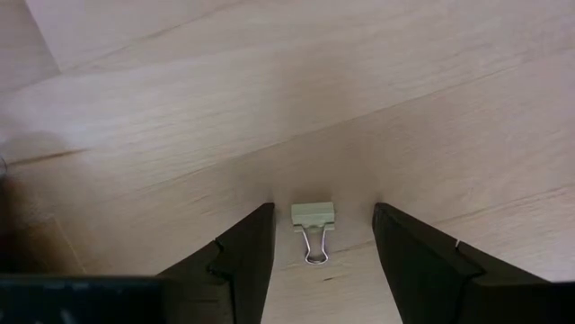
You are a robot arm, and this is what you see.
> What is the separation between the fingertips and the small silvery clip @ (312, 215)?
0.005 m.
